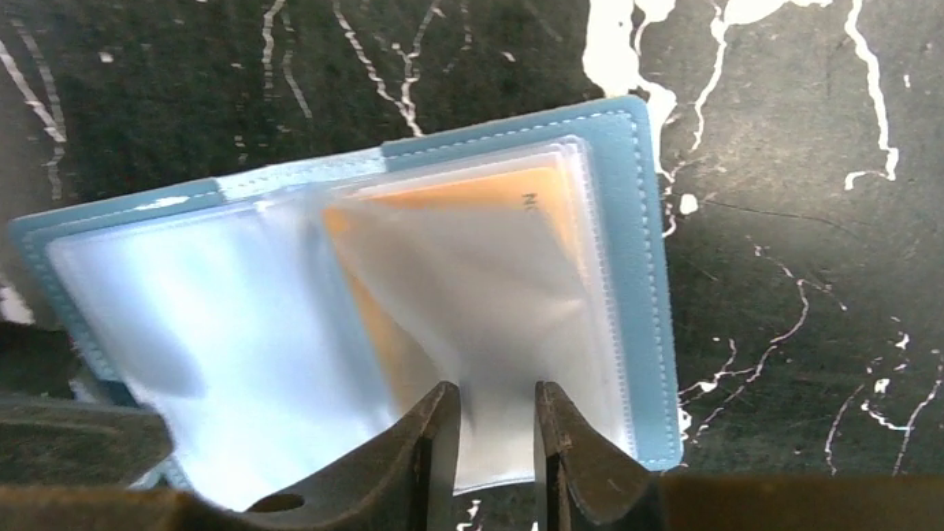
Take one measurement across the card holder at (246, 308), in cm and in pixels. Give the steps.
Physical size: about 15.7 cm
Opposite edges: (101, 378), (666, 278)
Size in pixels = sqrt((666 - 101)^2 + (378 - 278)^2) = 574 px
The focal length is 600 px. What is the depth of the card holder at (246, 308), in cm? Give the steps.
Depth = focal length * physical size / size in pixels = 600 * 15.7 / 574 = 16.4 cm
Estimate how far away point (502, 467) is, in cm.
17.0
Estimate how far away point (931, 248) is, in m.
0.135
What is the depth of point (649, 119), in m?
0.127
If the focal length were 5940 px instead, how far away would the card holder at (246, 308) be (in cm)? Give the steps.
Depth = focal length * physical size / size in pixels = 5940 * 15.7 / 574 = 162.5 cm
